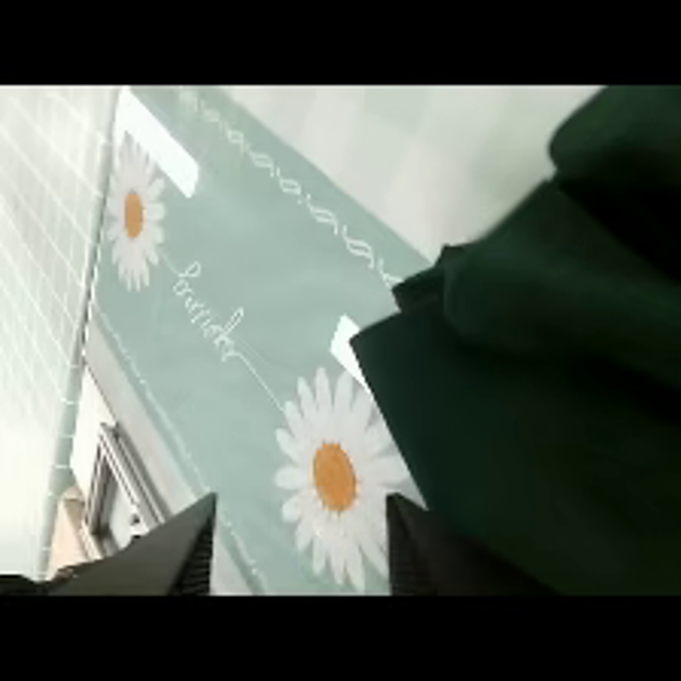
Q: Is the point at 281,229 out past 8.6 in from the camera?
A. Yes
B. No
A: A
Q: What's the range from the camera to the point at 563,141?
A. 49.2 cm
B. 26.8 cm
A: B
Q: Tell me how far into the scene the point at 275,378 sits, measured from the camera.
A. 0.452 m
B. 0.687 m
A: A
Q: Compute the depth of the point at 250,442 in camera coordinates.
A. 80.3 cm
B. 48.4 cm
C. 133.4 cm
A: B
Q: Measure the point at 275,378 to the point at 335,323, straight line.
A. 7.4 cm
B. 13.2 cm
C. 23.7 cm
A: A
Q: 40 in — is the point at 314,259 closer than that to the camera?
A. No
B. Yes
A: B
